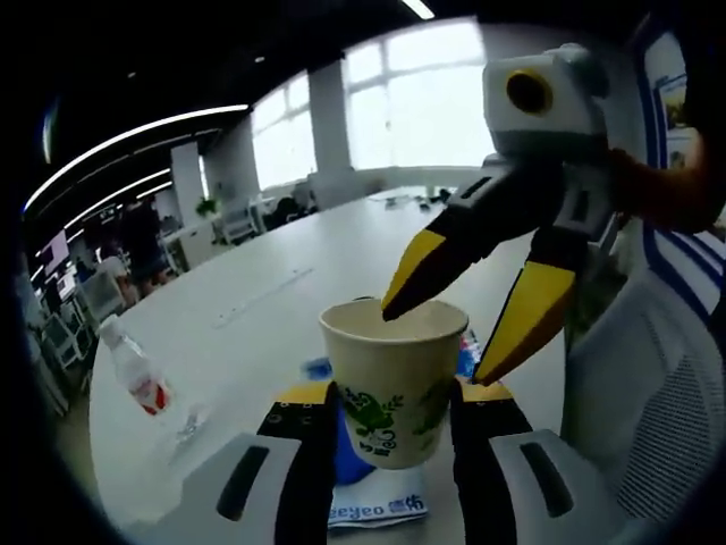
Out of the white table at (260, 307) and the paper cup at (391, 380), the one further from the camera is the white table.
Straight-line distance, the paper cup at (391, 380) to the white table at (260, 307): 18.1 in.
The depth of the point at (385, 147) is 95.1 in.
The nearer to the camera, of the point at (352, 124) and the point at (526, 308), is the point at (526, 308).
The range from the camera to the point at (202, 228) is 90.9 in.
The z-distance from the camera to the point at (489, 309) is 14.7 in.
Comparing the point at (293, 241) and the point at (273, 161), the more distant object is the point at (273, 161).
